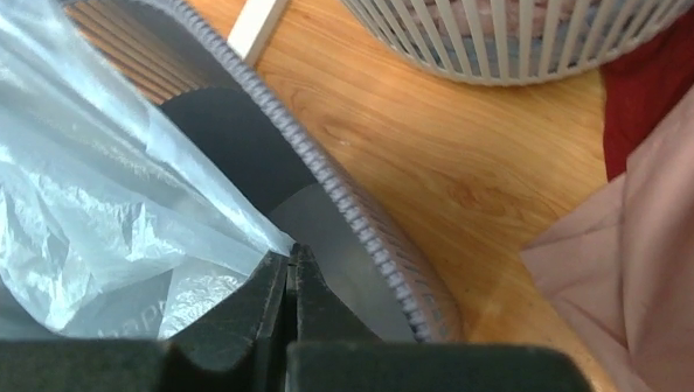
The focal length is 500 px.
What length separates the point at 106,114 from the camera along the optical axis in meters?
0.151

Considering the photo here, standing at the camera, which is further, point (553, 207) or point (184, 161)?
point (553, 207)

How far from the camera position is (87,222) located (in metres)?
0.152

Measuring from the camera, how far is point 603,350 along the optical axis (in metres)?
0.321

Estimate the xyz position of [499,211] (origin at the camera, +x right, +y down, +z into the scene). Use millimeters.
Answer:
(116, 12, 396)

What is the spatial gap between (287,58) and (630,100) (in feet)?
0.942

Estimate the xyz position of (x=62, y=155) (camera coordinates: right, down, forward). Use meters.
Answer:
(-0.091, -0.013, 0.154)

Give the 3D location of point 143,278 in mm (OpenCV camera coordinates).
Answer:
(-64, 26, 154)

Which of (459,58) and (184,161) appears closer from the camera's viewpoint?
(184,161)

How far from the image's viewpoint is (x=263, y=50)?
488mm

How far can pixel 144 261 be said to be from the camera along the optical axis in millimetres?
151

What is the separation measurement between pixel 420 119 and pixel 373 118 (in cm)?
4.1

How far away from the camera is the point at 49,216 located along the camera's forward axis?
154 millimetres

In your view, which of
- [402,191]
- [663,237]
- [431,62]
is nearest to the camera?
[663,237]

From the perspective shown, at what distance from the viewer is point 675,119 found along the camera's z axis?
33.7 centimetres

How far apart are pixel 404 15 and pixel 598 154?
0.195 meters

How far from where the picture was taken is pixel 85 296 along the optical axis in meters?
0.155

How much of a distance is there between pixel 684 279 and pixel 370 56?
28.6 cm

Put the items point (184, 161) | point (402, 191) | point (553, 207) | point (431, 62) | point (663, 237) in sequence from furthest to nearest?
point (402, 191) → point (553, 207) → point (431, 62) → point (663, 237) → point (184, 161)

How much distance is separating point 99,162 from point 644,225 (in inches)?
12.27

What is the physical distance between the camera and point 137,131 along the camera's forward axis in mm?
149

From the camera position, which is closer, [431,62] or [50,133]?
[50,133]

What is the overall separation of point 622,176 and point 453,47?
16.3 centimetres
